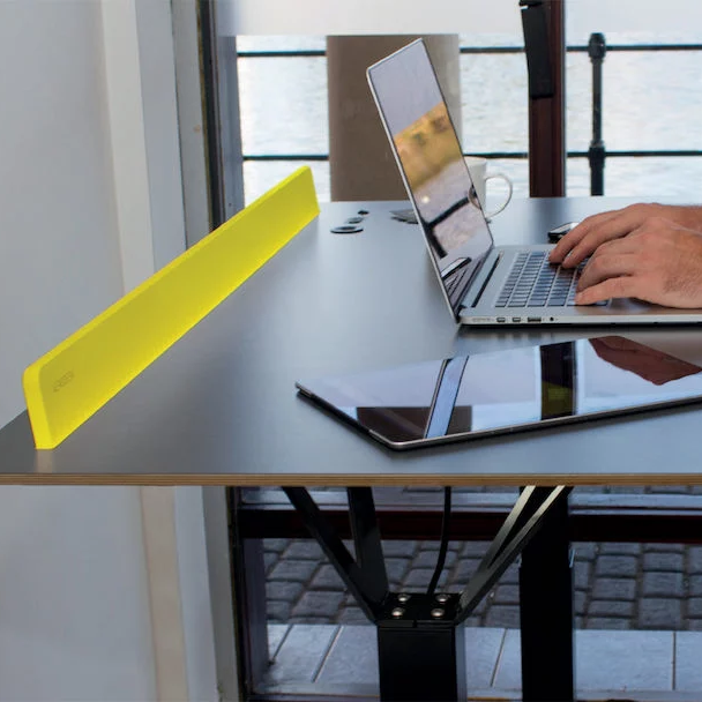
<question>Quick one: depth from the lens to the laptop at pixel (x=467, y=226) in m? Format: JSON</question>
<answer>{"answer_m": 2.1}</answer>
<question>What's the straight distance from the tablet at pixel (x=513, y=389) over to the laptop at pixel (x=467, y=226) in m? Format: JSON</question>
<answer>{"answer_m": 0.4}</answer>
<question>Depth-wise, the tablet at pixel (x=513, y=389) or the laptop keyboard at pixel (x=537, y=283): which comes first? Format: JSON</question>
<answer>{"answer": "tablet"}</answer>
